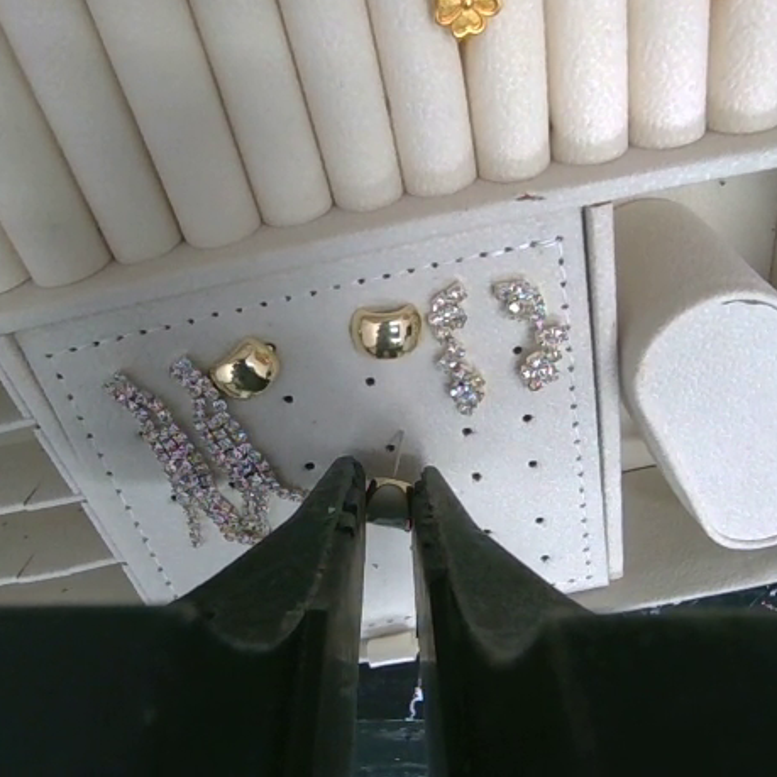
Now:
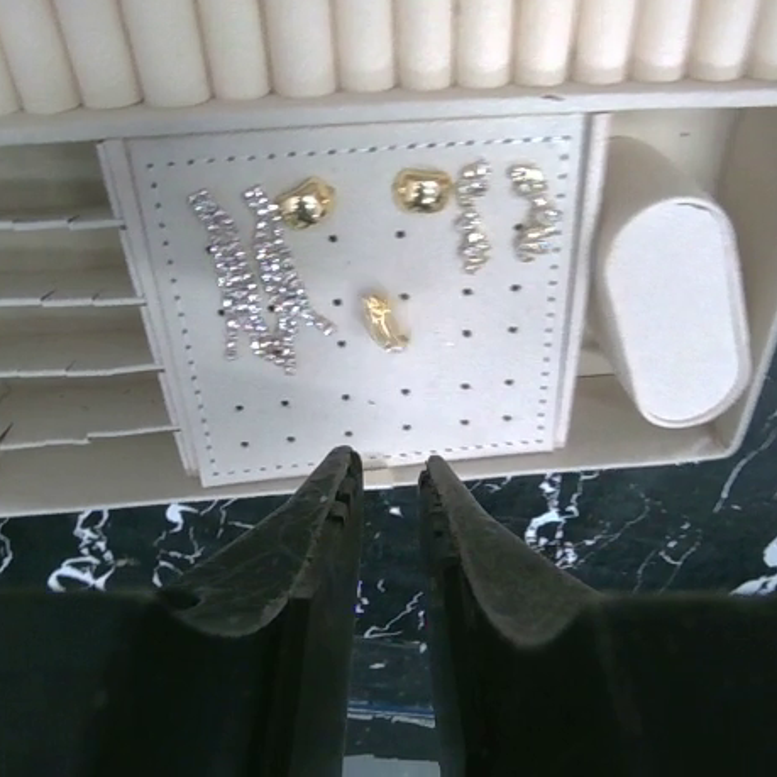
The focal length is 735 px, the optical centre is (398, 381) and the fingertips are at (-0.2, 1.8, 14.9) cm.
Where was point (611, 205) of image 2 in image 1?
[632, 315]
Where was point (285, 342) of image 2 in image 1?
[257, 519]
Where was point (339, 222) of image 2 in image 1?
[291, 380]
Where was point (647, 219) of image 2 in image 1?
[682, 326]
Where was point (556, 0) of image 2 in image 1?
[513, 74]
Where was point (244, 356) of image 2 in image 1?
[212, 540]
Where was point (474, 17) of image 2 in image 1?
[412, 114]
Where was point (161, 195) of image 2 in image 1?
[70, 385]
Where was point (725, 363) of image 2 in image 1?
out of view
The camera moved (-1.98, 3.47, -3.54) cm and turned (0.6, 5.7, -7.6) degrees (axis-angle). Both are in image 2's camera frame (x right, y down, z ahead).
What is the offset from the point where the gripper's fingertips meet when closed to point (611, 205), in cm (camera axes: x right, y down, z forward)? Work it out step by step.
In image 1: (632, 315)
Lens distortion: small
Without the rotation = (632, 315) rotated by (-0.6, -5.7, 7.6) degrees = (560, 350)
Parallax in y = 350 - 205 = 145 px
Pixels from centre = 350 - 381 = -31 px
Depth = (focal length * move down - pixels from centre * move ahead) / parallax = (735 * 3.47 - (-31) * (-3.54)) / 145 = (2550.45 - 109.74) / 145 = 2440.71 / 145 = 16.8 cm
Right of the camera = (x - centre x) * depth / focal length = (611 - 398) * 16.8 / 735 = 4.9 cm
Down from the camera = (y - centre y) * depth / focal length = (205 - 381) * 16.8 / 735 = -4.0 cm
Offset = (right, down, depth) - fingertips = (4.9, -4.0, 16.8) - (-0.2, 1.8, 14.9) = (5.1, -5.8, 1.9) cm
Is that point where the fingertips would close? no
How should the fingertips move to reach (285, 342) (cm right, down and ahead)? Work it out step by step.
In image 1: (257, 519)
Lens distortion: small
Without the rotation = (257, 519) rotated by (-0.6, -5.7, 7.6) degrees = (161, 505)
Parallax in y = 505 - 342 = 163 px
Pixels from centre = 505 - 381 = 124 px
Depth = (focal length * move down - pixels from centre * move ahead) / parallax = (735 * 3.47 - 124 * (-3.54)) / 163 = (2550.45 - (-438.96)) / 163 = 2989.41 / 163 = 18.3 cm
Right of the camera = (x - centre x) * depth / focal length = (285 - 398) * 18.3 / 735 = -2.8 cm
Down from the camera = (y - centre y) * depth / focal length = (342 - 381) * 18.3 / 735 = -1.0 cm
Offset = (right, down, depth) - fingertips = (-2.8, -1.0, 18.3) - (-0.2, 1.8, 14.9) = (-2.6, -2.8, 3.4) cm
Is that point where the fingertips would close? no
